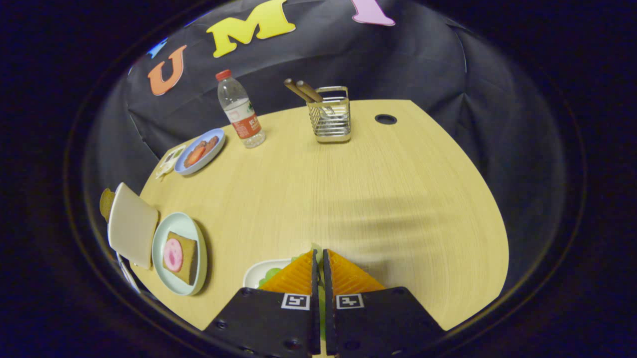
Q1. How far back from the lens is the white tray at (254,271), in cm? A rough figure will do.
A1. 16

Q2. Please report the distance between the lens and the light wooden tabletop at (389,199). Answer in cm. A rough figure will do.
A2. 21

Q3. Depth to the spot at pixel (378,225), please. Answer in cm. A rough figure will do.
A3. 19

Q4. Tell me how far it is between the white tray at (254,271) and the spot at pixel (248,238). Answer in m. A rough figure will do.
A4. 0.06

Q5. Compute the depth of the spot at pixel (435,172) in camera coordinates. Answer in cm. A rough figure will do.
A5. 22

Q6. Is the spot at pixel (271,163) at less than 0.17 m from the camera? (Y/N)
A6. N.

